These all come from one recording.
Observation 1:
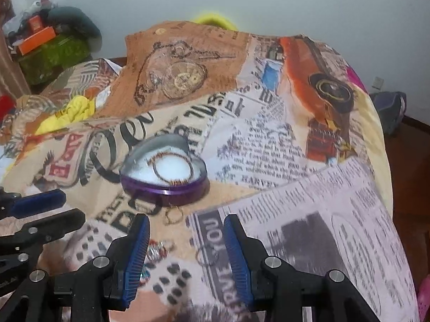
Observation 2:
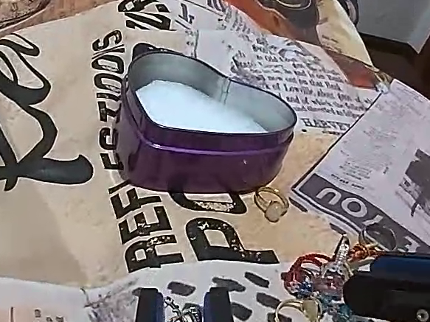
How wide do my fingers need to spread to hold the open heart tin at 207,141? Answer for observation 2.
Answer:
approx. 9.1 centimetres
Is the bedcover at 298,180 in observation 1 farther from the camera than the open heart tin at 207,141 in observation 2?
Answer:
yes
